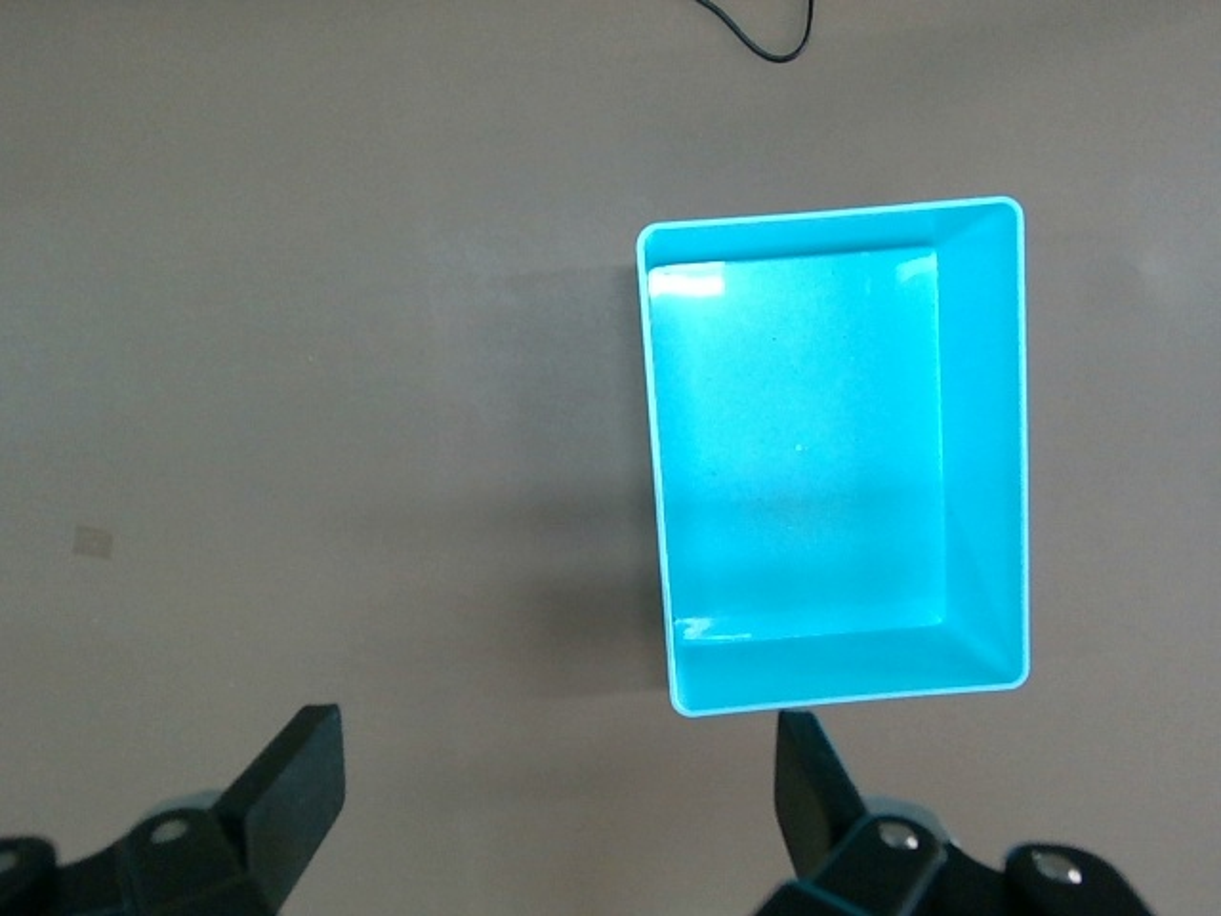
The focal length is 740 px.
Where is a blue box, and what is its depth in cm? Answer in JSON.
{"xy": [836, 353], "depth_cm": 56.2}
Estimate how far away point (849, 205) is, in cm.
55.3
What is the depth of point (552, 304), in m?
0.559
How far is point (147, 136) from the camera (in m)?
0.545
